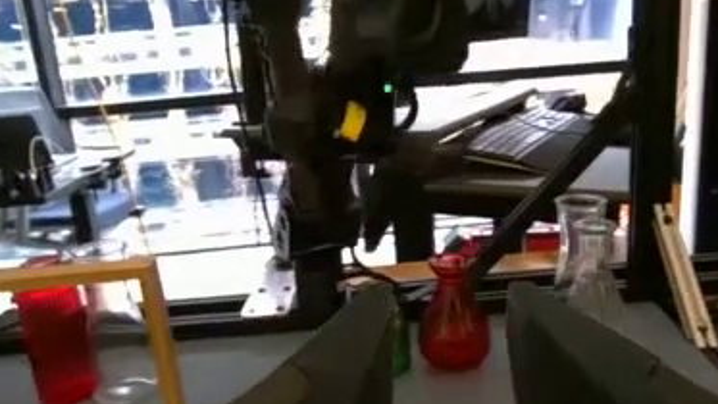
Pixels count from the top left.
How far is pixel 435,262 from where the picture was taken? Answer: 22.3 in or so.
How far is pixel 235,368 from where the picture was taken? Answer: 23.6 in or so.
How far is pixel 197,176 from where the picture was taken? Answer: 128.3 in or so.
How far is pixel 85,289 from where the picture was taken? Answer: 21.7 in or so.
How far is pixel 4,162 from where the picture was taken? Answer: 79.8 in or so.
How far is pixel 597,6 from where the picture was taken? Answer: 128.8 in or so.
